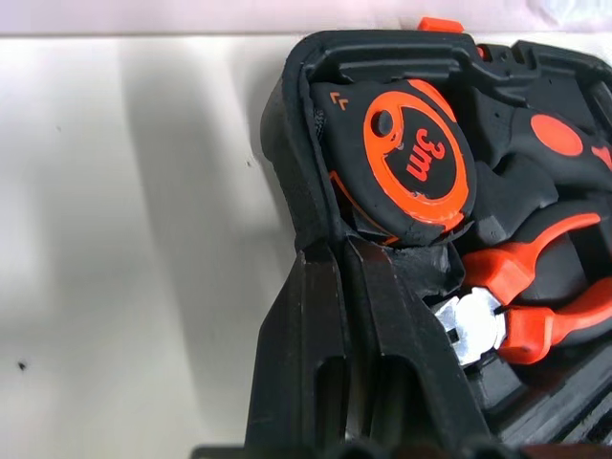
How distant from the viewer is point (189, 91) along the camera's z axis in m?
0.128

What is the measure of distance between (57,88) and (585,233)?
0.197m

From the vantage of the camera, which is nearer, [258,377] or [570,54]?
[258,377]

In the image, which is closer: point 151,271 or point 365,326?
point 365,326

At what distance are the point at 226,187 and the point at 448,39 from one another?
100mm

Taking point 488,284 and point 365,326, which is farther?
point 488,284

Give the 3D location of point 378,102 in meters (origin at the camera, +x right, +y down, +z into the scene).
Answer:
(0.022, -0.038, 0.114)

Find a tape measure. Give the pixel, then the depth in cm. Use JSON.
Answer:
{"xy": [415, 158], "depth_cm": 11.3}

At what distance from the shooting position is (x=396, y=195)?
0.105 metres

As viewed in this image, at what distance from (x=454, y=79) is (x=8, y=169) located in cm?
15.4

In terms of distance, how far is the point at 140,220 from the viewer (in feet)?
0.365

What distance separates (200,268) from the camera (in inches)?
4.48

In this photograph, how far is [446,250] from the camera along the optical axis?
0.116 metres

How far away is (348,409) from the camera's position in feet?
0.217

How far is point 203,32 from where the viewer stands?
0.448 feet

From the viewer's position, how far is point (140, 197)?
0.371ft

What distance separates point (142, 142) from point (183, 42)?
42 mm

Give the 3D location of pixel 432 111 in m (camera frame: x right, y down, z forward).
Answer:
(0.042, -0.039, 0.124)
